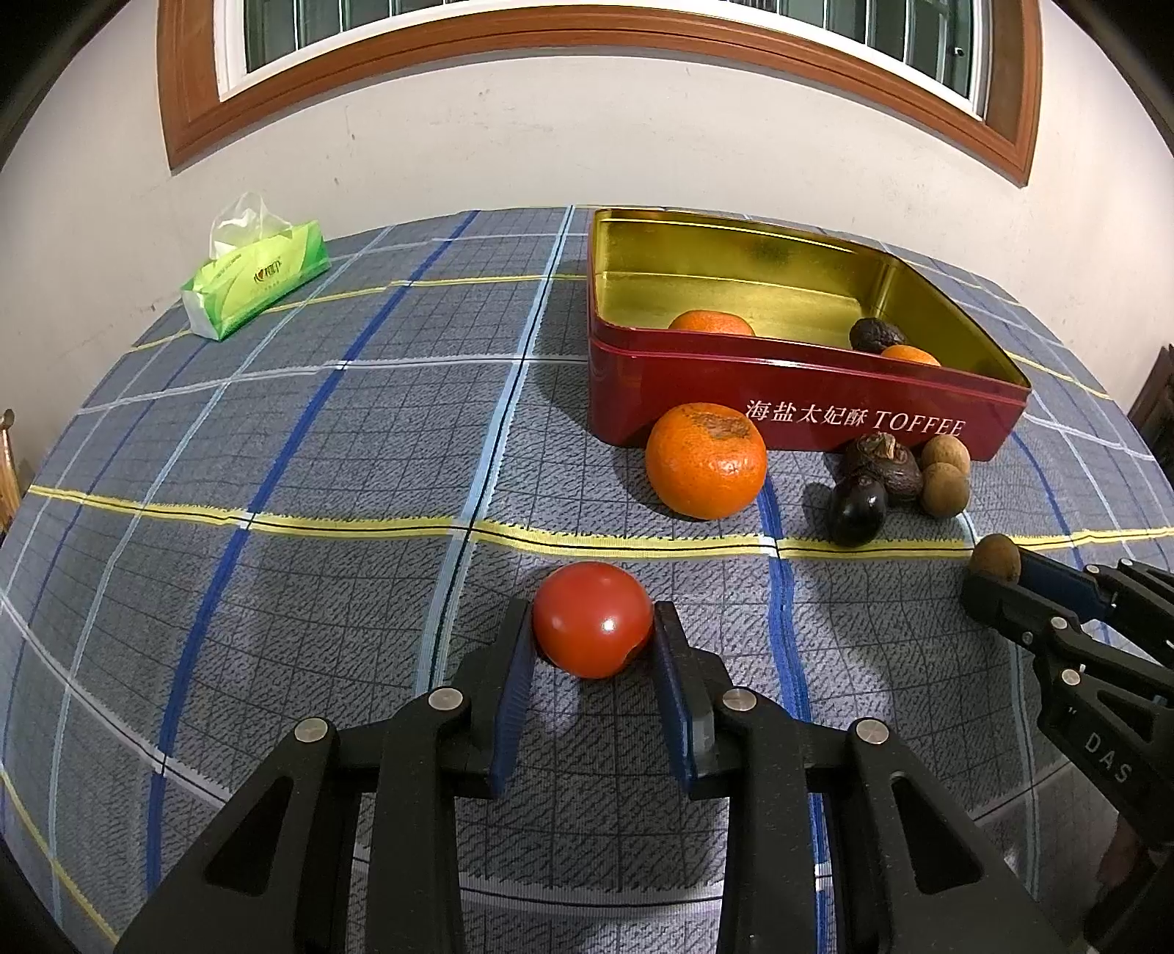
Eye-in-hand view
Operator: If the robot exchanged the positions of the dark fruit @ [858, 505] and the red tomato @ [593, 610], would the dark fruit @ [858, 505] appear on the right or left of the red tomato @ [593, 610]?
A. right
B. left
Robot: B
Operator: If the photo is revealed on screen with an upward wipe, which of the red tomato @ [593, 610] or the mandarin @ [706, 452] shows up first?
A. the mandarin
B. the red tomato
Robot: B
Operator: If you average the pixel positions of the dark fruit @ [858, 505] and the red tomato @ [593, 610], is the result to the left or right of the dark fruit @ [858, 505]?
A. right
B. left
Robot: B
